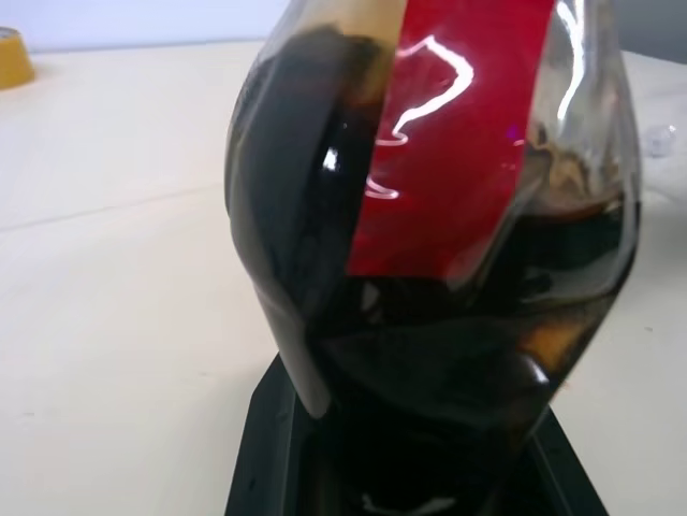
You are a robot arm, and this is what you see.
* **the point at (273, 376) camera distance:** 2.8 inches
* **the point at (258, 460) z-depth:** 2.3 inches
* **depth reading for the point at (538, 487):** 2.4 inches
